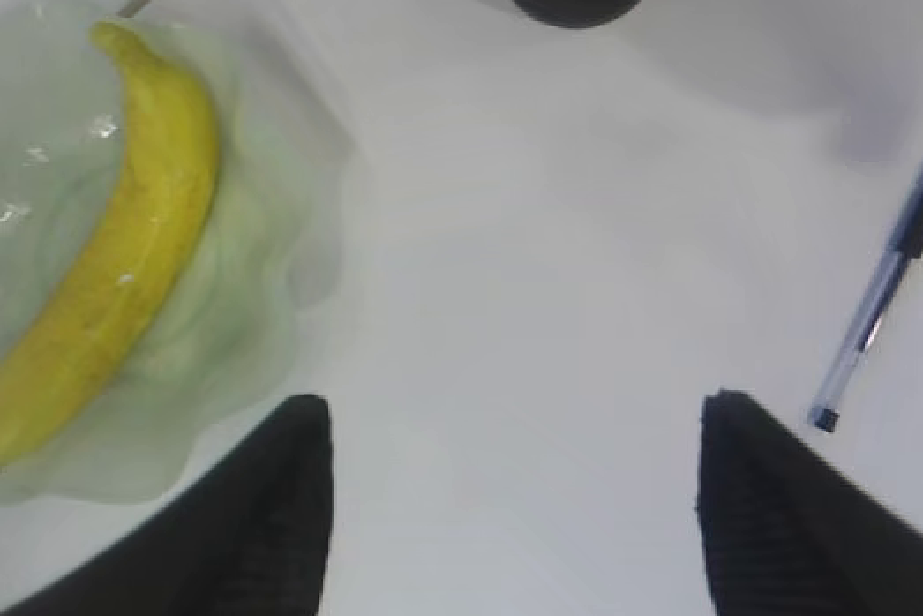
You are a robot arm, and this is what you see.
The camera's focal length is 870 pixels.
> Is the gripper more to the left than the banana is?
nope
